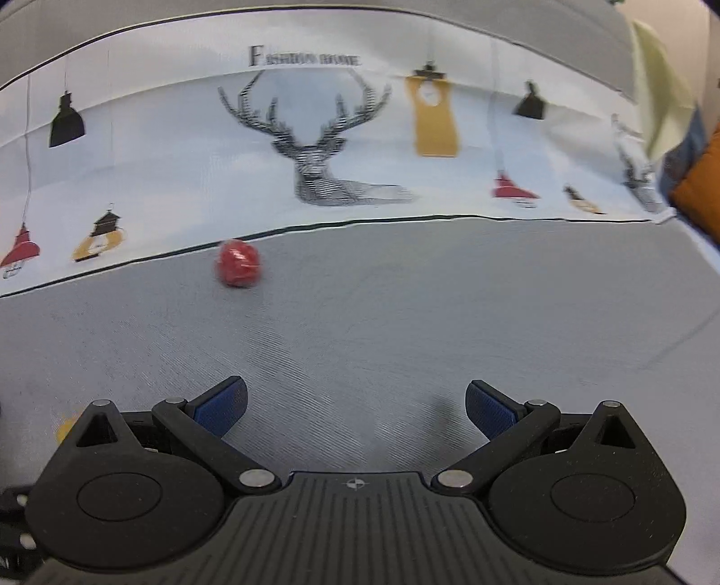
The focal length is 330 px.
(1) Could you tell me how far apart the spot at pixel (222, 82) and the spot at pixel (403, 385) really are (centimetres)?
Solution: 34.0 cm
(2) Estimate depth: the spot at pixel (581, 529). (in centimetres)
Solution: 3.7 cm
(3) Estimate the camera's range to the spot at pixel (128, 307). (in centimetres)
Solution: 19.9 cm
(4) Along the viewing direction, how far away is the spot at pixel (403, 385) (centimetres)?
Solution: 17.0 cm
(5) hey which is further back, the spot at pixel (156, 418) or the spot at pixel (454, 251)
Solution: the spot at pixel (454, 251)
